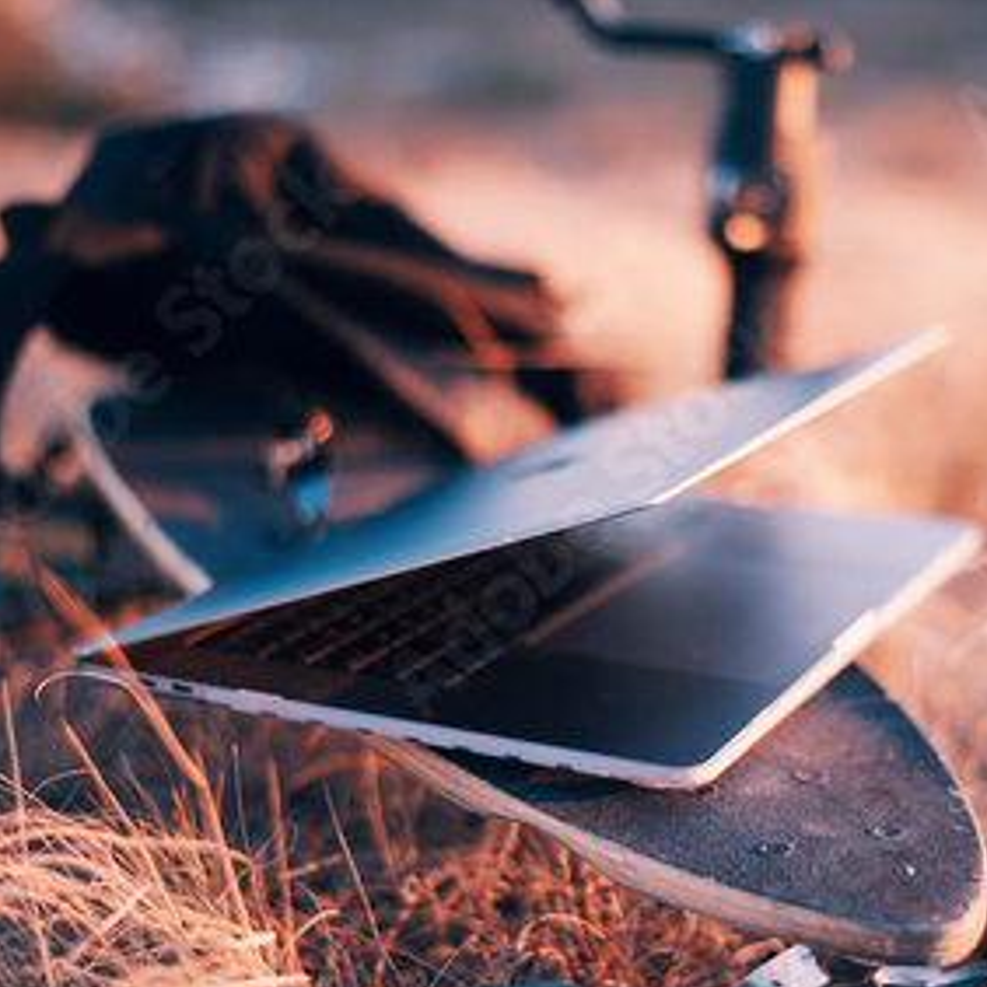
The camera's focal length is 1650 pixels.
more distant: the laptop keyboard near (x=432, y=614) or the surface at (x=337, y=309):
the surface at (x=337, y=309)
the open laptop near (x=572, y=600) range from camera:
24.4 inches
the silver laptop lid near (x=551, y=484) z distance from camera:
23.4 inches
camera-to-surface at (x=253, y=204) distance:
29.6 inches
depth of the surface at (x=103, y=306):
28.8 inches
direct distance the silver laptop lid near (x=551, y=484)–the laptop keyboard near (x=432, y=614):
2.5 inches
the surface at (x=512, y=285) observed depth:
32.7 inches
